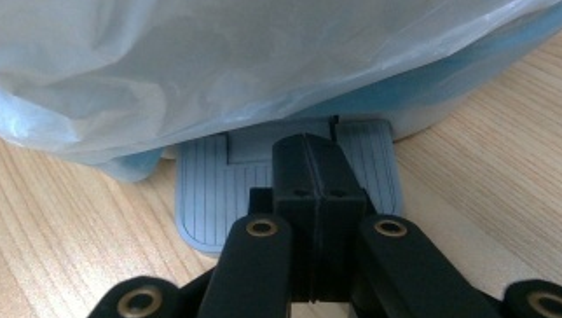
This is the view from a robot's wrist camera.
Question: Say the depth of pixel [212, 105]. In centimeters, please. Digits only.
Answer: 7.7

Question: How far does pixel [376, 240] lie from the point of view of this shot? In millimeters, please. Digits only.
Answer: 69

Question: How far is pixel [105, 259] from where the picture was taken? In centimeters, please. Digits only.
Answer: 12.1

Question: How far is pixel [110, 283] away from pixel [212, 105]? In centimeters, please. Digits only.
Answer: 7.5

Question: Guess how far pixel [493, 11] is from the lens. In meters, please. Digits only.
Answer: 0.066

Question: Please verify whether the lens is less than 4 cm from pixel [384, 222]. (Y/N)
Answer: N

